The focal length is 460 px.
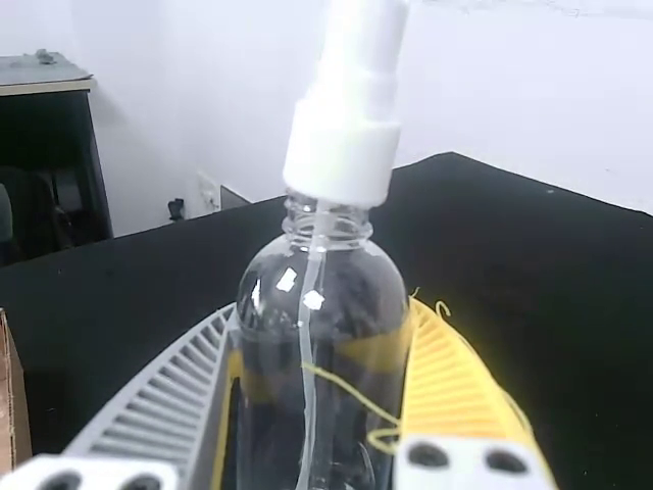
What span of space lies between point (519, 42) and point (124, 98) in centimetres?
128.9

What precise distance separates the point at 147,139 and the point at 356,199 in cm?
167.2

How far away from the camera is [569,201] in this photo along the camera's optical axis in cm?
65.8

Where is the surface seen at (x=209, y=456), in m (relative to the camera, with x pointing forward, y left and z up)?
(0.085, 0.019, -0.040)

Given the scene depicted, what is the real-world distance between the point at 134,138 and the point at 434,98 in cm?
115.4

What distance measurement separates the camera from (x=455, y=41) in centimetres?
76.1

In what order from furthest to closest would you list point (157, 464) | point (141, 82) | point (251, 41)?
1. point (141, 82)
2. point (251, 41)
3. point (157, 464)

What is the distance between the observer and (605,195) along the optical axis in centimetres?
66.2

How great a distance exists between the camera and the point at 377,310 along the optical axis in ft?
0.332

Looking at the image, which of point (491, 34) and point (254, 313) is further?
point (491, 34)

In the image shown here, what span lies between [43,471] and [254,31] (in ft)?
3.818

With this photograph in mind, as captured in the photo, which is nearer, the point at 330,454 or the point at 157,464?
the point at 157,464

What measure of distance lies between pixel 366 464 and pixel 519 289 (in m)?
0.381

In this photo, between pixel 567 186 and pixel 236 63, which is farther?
pixel 236 63

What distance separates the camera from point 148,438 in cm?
8.0

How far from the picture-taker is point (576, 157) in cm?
67.6

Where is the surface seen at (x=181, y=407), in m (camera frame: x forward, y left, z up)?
(0.087, 0.025, -0.032)

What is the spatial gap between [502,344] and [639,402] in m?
0.094

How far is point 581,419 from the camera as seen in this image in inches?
11.81

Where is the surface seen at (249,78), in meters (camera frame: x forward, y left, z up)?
(1.177, 0.165, 0.405)

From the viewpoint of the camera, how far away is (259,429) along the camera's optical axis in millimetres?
109

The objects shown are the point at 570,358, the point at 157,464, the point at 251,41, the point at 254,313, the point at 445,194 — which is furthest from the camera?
the point at 251,41

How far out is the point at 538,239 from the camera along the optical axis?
545 millimetres
